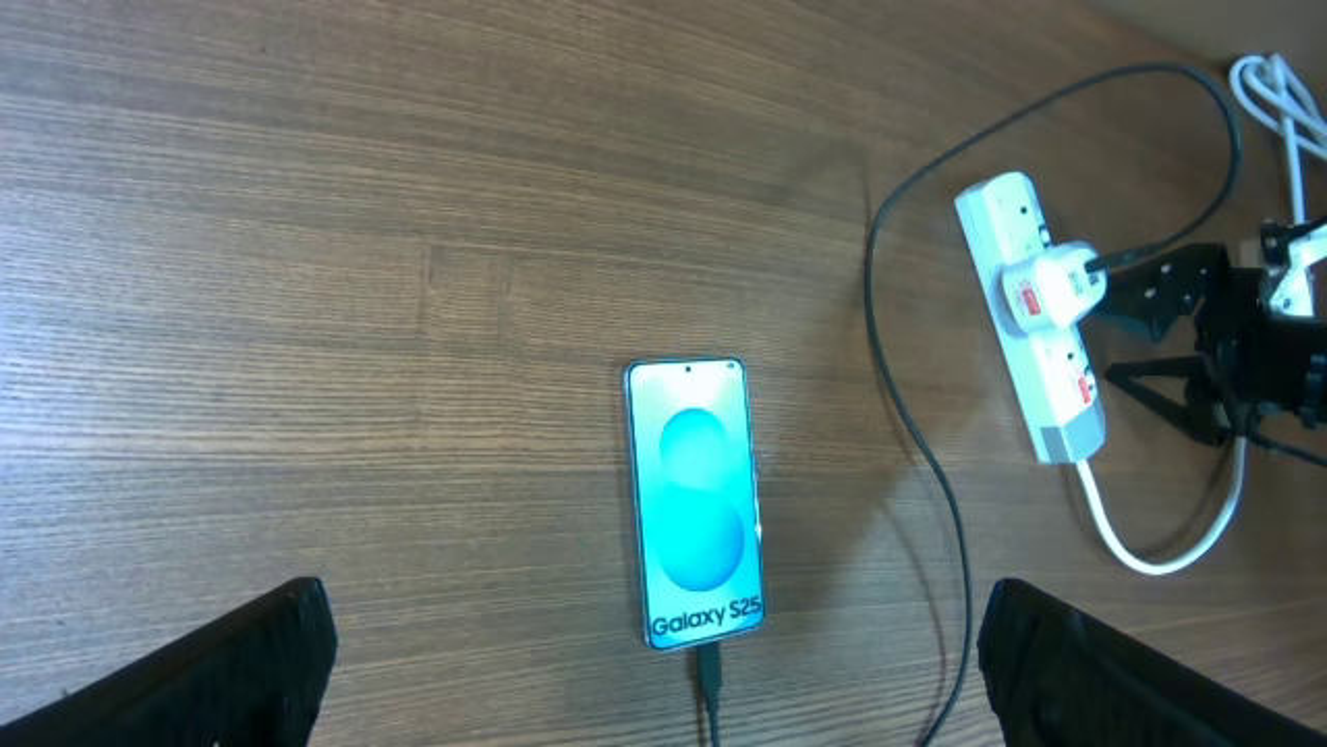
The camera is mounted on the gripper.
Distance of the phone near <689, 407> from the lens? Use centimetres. 35.5 centimetres.
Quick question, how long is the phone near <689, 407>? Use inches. 5.7 inches.
